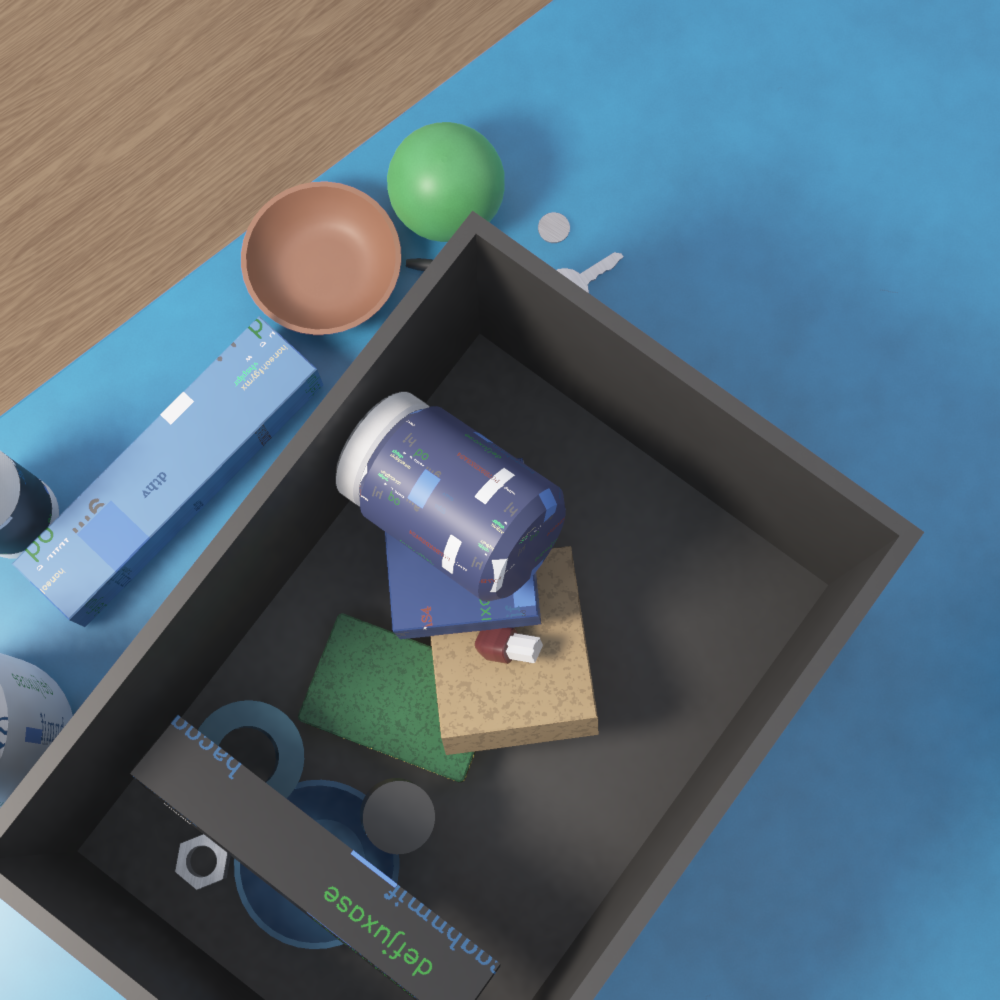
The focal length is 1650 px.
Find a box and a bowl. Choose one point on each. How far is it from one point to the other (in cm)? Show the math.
Box: at (517, 687), depth ≈ 85.4 cm
Bowl: at (320, 258), depth ≈ 95.7 cm
Gap across the image ≈ 26.3 cm
Depth gap = 95.7 - 85.4 = 10.3 cm
Straight-line distance = √(gap across the image² + depth gap²) = √(26.3² + 10.3²) = 28.2 cm
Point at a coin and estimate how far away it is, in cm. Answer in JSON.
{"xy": [553, 227], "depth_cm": 96.3}
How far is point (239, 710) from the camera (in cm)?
84.8
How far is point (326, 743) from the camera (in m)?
0.91
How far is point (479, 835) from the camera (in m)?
0.90
